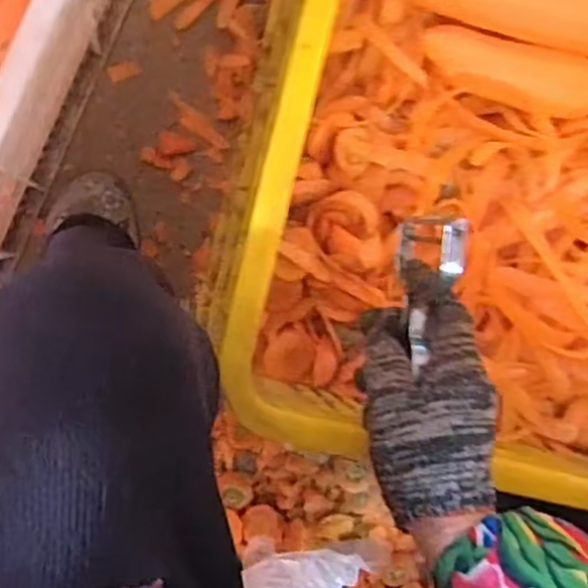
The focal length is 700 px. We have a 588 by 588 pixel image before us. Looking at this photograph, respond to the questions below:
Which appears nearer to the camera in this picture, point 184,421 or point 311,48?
point 184,421

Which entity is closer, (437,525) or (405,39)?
(437,525)

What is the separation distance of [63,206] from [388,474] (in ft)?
1.307

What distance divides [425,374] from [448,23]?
0.257m

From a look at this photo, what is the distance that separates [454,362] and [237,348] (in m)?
0.121

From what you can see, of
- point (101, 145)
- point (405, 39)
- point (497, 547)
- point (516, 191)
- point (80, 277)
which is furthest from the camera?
point (101, 145)

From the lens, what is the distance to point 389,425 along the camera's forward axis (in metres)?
0.380

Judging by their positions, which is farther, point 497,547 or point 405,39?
point 405,39

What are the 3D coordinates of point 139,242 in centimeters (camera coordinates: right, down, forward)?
(-15.3, -5.1, 67.4)

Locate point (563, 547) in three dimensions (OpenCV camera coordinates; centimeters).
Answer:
(12.6, 11.9, 35.6)

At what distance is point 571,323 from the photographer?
0.543 meters

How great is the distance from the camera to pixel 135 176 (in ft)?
2.220

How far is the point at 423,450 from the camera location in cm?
37.2

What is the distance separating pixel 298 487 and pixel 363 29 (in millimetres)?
451

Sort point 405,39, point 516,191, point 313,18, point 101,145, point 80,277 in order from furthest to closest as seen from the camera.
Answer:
point 101,145 → point 516,191 → point 405,39 → point 313,18 → point 80,277

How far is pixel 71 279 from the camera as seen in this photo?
0.258 metres

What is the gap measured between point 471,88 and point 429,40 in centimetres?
4.8

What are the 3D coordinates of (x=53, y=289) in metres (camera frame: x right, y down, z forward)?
(-0.091, -0.002, 0.256)

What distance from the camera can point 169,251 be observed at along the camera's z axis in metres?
0.689

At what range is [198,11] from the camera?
67.1cm

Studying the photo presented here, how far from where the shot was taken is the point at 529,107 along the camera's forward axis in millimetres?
521

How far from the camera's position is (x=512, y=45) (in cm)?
50.6

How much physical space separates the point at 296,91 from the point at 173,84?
11.98 inches
